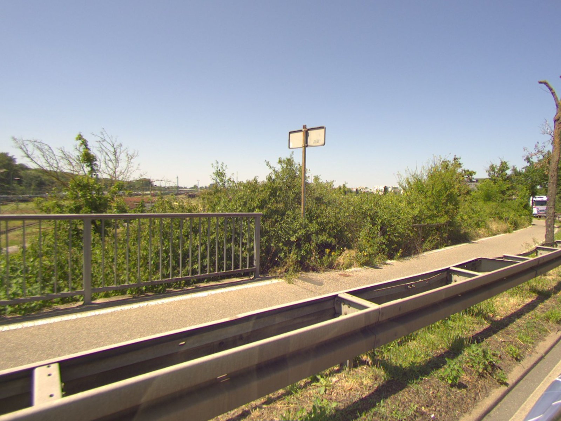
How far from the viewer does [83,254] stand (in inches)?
178

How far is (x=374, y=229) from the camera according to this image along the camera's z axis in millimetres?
7233

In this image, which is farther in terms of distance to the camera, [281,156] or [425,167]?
[425,167]

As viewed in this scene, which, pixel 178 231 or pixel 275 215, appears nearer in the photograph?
pixel 178 231

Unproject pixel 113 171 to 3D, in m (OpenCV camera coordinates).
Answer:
(-4.57, -1.03, 9.63)

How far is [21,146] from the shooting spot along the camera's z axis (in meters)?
8.09

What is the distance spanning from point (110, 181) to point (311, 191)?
5505 mm

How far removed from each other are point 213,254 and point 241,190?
1.34 metres

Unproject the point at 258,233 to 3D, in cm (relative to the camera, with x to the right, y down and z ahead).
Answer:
(-34, 34, 543)

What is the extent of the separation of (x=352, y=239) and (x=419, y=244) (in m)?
2.58

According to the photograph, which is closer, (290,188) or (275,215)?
(275,215)

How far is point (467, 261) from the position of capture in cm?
806

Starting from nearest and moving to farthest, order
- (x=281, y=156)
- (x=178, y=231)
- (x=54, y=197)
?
1. (x=178, y=231)
2. (x=281, y=156)
3. (x=54, y=197)

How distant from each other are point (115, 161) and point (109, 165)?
1.26m

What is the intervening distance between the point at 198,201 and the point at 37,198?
5.53 meters

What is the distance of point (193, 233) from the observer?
18.3ft

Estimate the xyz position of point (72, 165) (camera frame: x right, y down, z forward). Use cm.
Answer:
(-480, -101, 811)

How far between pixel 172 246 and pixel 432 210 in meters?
8.74

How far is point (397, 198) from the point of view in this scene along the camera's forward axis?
32.8ft

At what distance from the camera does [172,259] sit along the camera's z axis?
5211mm

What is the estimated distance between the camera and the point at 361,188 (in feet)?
28.4

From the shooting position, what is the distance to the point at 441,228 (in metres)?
11.0

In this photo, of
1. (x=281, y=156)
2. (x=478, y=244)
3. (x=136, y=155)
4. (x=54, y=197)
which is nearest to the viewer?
(x=281, y=156)
